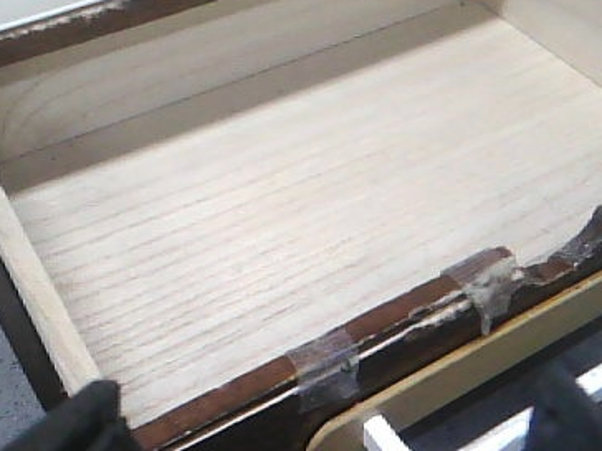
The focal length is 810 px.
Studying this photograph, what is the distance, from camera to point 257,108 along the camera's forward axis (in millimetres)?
429

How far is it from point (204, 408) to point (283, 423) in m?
0.03

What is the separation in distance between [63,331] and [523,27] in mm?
321

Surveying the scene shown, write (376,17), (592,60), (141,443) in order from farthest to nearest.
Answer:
(376,17)
(592,60)
(141,443)

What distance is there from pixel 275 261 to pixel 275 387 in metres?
0.13

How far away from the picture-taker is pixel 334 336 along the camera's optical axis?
0.24m

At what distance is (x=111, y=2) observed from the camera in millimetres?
343

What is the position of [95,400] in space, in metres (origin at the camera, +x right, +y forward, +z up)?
(-0.025, 0.101, -0.022)

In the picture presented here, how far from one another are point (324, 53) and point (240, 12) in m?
0.06

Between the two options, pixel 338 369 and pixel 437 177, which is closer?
pixel 338 369

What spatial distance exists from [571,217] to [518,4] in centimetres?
15.6

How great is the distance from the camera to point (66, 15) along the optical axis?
1.104 feet

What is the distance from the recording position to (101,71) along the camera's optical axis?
40.1cm

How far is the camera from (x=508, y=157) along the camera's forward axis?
0.40 m

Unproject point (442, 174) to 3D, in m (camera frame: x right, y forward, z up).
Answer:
(0.069, 0.392, 0.025)

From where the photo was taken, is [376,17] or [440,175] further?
[376,17]

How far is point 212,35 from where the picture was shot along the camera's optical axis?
41.9 centimetres

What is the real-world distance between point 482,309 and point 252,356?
105 mm

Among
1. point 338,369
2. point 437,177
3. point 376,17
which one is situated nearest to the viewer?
point 338,369

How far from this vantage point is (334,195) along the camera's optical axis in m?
0.38

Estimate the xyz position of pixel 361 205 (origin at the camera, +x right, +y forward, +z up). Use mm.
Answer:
(28, 378, 9)

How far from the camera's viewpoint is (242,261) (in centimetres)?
35.6

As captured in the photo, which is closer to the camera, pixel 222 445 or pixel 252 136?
pixel 222 445
